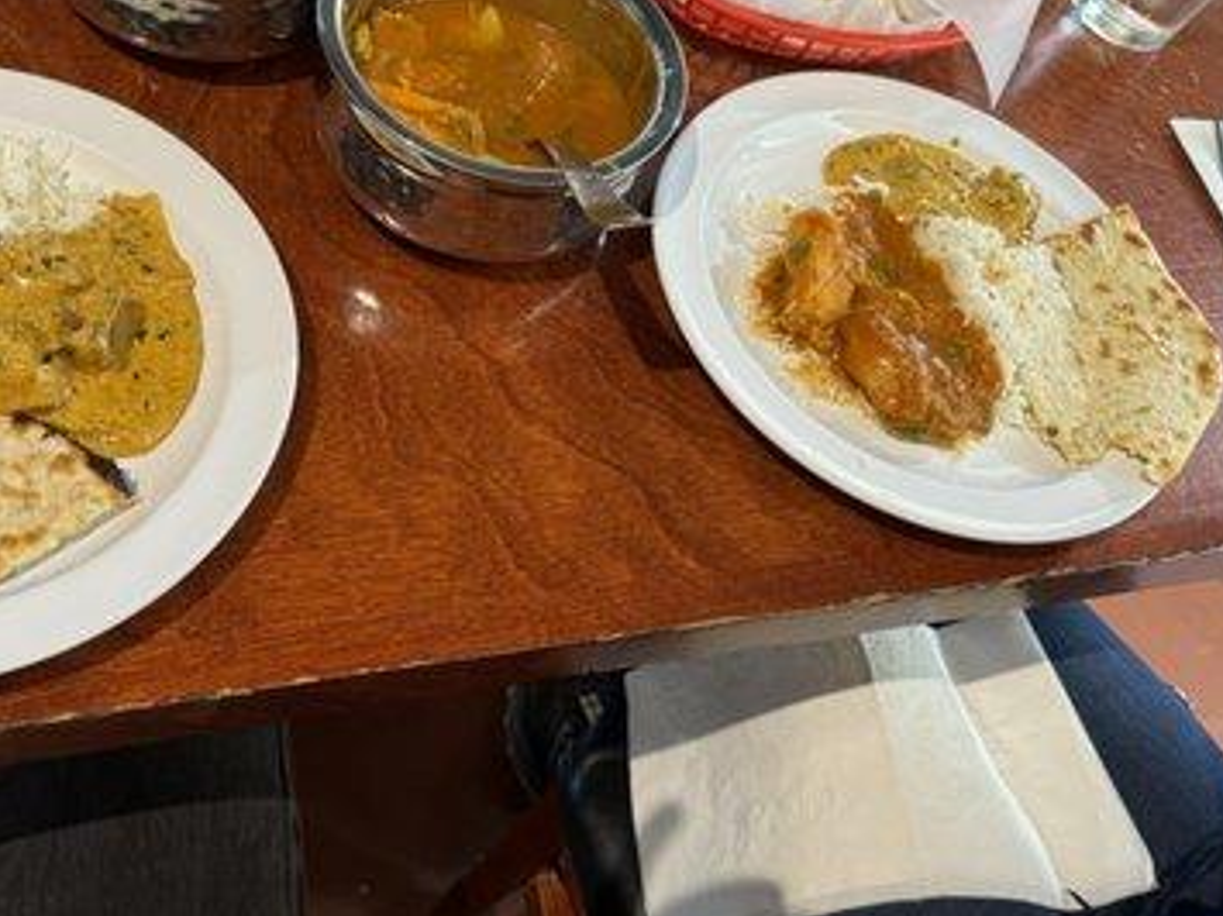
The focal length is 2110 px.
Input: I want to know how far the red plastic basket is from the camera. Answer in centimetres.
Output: 99.3
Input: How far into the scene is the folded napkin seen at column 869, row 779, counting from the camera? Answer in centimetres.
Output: 95.2
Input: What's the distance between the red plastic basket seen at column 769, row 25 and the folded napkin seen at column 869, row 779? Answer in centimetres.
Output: 35.0
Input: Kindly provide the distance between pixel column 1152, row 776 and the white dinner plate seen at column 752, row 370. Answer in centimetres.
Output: 34.3
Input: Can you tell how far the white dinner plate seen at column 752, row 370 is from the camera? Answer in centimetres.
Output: 86.9
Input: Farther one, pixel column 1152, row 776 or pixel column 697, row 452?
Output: pixel column 1152, row 776
